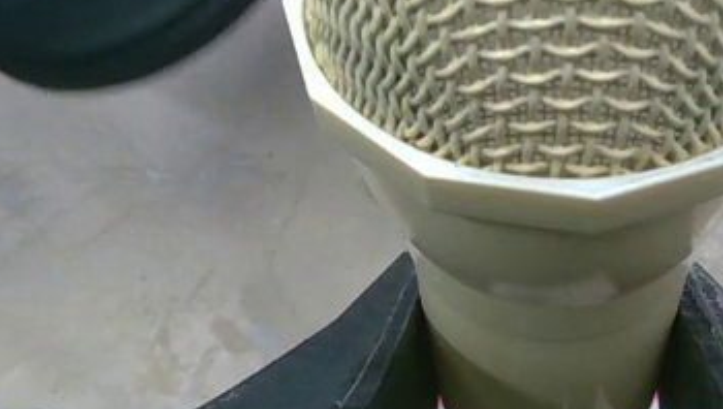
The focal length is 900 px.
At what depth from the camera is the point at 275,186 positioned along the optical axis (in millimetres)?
360

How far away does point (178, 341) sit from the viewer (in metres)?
0.35

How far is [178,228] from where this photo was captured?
36.8 centimetres

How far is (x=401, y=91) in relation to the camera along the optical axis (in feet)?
0.25

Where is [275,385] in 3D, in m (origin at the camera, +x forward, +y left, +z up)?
(0.093, 0.008, -0.018)

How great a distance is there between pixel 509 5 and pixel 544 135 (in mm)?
11

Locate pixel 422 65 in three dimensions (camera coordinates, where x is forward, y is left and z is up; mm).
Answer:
(73, -5, 11)

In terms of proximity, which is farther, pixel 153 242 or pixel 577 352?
pixel 153 242

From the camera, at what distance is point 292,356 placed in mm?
102

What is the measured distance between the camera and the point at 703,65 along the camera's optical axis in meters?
0.07

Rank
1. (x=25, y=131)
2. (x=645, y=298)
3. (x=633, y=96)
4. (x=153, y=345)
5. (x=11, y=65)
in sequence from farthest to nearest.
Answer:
(x=25, y=131)
(x=153, y=345)
(x=11, y=65)
(x=645, y=298)
(x=633, y=96)

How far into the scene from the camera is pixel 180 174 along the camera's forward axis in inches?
14.80

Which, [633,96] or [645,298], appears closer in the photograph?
[633,96]

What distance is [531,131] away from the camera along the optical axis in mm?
71

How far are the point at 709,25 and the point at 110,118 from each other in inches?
13.93

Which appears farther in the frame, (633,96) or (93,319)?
(93,319)

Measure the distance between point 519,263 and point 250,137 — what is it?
29.6 cm

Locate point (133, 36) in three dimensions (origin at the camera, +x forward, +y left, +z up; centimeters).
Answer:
(26.0, 6.0, 4.6)

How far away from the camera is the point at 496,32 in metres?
0.07

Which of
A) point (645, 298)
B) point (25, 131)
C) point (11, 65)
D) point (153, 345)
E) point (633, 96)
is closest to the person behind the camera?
point (633, 96)

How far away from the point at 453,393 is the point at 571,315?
0.118 ft

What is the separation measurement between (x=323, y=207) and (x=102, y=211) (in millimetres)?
91

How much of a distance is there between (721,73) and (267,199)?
29.7cm
